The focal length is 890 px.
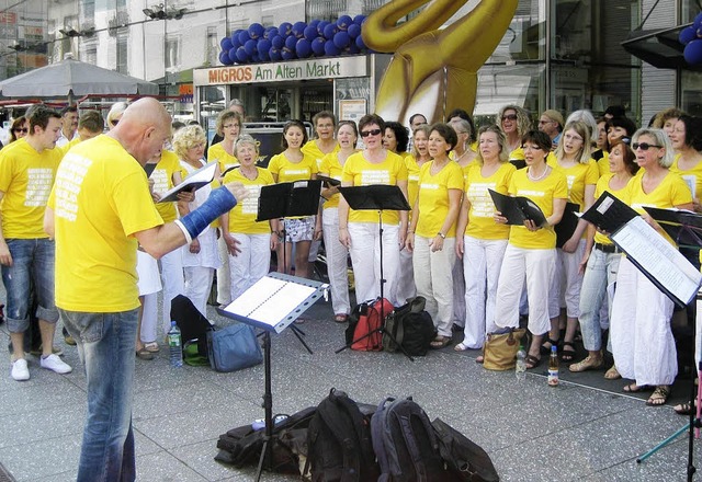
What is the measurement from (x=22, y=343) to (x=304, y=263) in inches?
127

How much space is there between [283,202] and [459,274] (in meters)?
1.84

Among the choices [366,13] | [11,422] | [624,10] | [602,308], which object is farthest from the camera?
[366,13]

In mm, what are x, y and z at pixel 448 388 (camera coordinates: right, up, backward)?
(737, -1120, -6789)

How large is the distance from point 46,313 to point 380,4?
11.8 metres

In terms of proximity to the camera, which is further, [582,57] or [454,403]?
[582,57]

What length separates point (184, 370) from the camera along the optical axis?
738cm

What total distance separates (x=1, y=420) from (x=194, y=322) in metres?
1.86

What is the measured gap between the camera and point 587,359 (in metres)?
7.22

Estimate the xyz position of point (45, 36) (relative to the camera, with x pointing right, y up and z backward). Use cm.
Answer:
(-1038, 695, -3041)

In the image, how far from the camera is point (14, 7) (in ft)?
107

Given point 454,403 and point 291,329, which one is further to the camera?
point 291,329

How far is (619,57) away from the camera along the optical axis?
14.9m

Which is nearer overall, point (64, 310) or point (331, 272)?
point (64, 310)

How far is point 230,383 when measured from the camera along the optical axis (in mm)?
6969

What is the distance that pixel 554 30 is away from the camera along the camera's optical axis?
1532 centimetres

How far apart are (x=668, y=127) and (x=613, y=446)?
2.80 metres

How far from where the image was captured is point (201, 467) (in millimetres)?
5250

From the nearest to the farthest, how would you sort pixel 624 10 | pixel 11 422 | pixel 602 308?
pixel 11 422 < pixel 602 308 < pixel 624 10

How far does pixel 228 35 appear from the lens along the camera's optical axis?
2108cm

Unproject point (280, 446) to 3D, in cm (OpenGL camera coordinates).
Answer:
(-40, -117, -508)

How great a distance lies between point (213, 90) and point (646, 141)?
1430 cm

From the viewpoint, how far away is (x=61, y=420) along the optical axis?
6137mm
